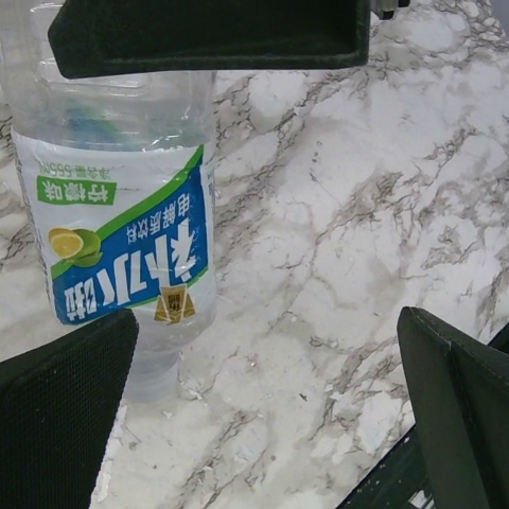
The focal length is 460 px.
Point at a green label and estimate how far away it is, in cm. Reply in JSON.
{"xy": [60, 191], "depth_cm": 14.2}
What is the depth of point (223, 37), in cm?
11.8
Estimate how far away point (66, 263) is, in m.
0.15
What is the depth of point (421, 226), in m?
0.48
